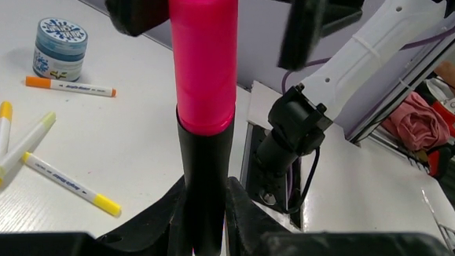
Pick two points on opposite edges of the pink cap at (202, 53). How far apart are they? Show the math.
True size ~ 1.6 cm
Endpoints: (174, 53), (236, 53)
Apparent size = 236 - 174 = 62 px
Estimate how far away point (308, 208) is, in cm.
52.6
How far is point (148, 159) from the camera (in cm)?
43.0
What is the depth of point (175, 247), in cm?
7.9
